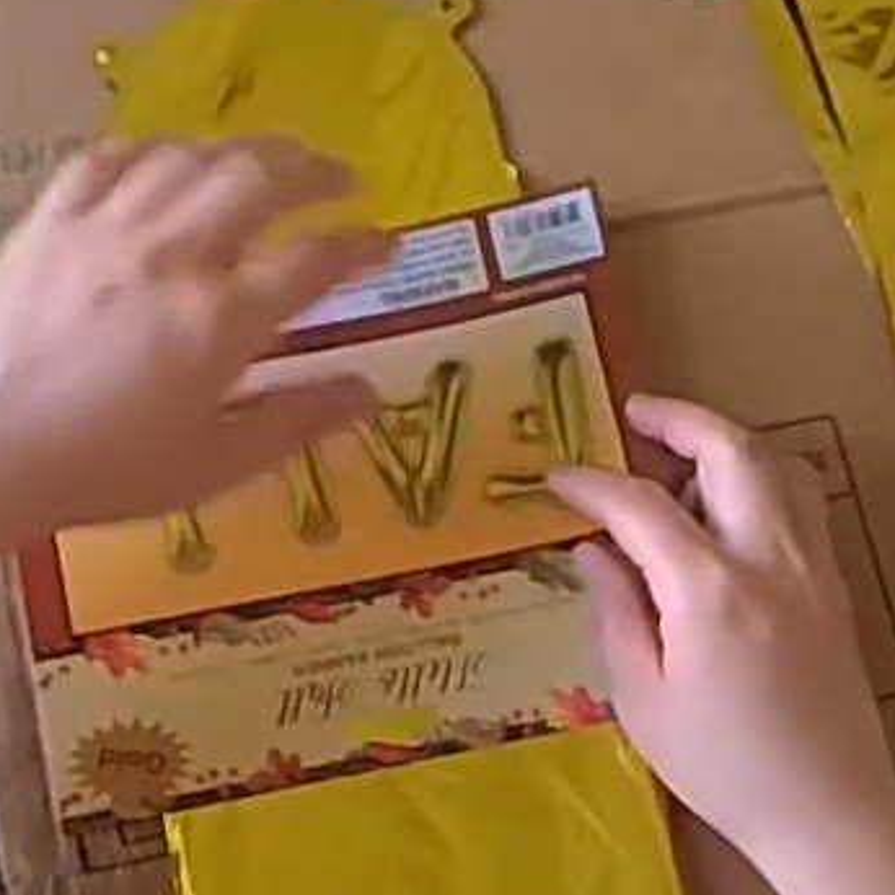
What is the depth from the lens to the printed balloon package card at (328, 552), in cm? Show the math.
Edge pixels: (27, 617), (625, 438)
Actual span across the view: about 18.5 cm
Apparent span = sqrt((625 - 27)^2 + (617 - 438)^2) = 624 px
Focal length: about 1500 px
Distance from the camera = focal length * actual span / apparent span = 1500 * 18.5 / 624 = 44.5 cm
